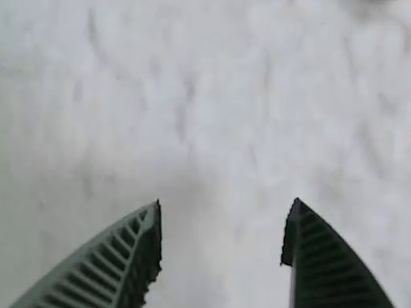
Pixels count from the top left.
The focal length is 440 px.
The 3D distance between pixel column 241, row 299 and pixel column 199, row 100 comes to 2.8 inches.
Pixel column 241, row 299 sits 6.0 inches from the camera.
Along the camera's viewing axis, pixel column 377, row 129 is 6.0 inches out.
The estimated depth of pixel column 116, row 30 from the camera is 6.5 inches.
